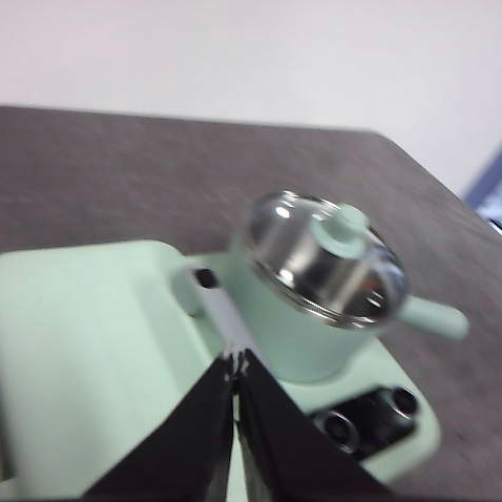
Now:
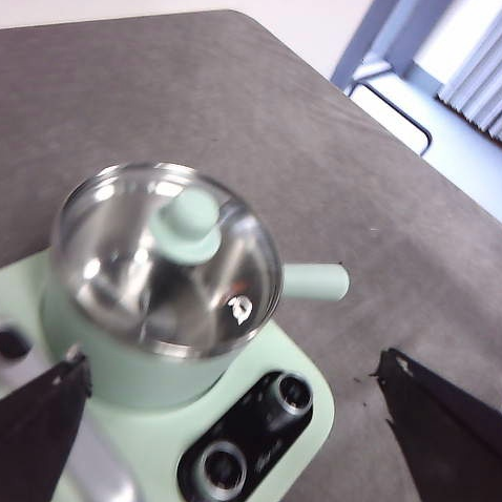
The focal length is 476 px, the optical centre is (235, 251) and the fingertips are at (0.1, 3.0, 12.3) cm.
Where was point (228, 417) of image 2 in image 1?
[345, 406]
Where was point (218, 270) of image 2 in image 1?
[358, 271]
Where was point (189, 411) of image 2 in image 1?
[316, 389]
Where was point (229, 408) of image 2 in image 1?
[346, 399]
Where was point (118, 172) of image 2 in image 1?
[290, 197]
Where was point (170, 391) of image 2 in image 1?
[306, 357]
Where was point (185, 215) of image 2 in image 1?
[340, 220]
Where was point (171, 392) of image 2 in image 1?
[306, 359]
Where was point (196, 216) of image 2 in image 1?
[349, 221]
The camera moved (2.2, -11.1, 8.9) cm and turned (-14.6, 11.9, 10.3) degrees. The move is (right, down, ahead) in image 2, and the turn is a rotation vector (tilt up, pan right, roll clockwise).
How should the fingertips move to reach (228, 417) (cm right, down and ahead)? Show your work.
Same point in image 1: (345, 406)
Lens distortion: small
Corrected for the turn = (345, 406) rotated by (14.6, -11.9, -10.3) degrees = (255, 266)
Parallax in y = 266 - 417 = -151 px
Pixels from centre = 266 - 251 = 15 px
Depth = (focal length * move down - pixels from centre * move ahead) / parallax = (476 * (-11.1) - 15 * 8.9) / (-151) = (-5283.6 - 133.5) / (-151) = -5417.1 / (-151) = 35.9 cm
Right of the camera = (x - centre x) * depth / focal length = (228 - 235) * 35.9 / 476 = -0.5 cm
Down from the camera = (y - centre y) * depth / focal length = (417 - 251) * 35.9 / 476 = 12.5 cm
Offset = (right, down, depth) - fingertips = (-0.5, 12.5, 35.9) - (0.1, 3.0, 12.3) = (-0.6, 9.5, 23.6) cm
Between the fingers? no
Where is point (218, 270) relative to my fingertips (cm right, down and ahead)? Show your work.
Same point in image 1: (358, 271)
Lens distortion: small
Corrected for the turn = (358, 271) rotated by (14.6, -11.9, -10.3) degrees = (249, 136)
Parallax in y = 136 - 270 = -134 px
Pixels from centre = 136 - 251 = -115 px
Depth = (focal length * move down - pixels from centre * move ahead) / parallax = (476 * (-11.1) - (-115) * 8.9) / (-134) = (-5283.6 - (-1023.5)) / (-134) = -4260.1 / (-134) = 31.8 cm
Right of the camera = (x - centre x) * depth / focal length = (218 - 235) * 31.8 / 476 = -1.1 cm
Down from the camera = (y - centre y) * depth / focal length = (270 - 251) * 31.8 / 476 = 1.3 cm
Offset = (right, down, depth) - fingertips = (-1.1, 1.3, 31.8) - (0.1, 3.0, 12.3) = (-1.2, -1.7, 19.5) cm
Between the fingers? no
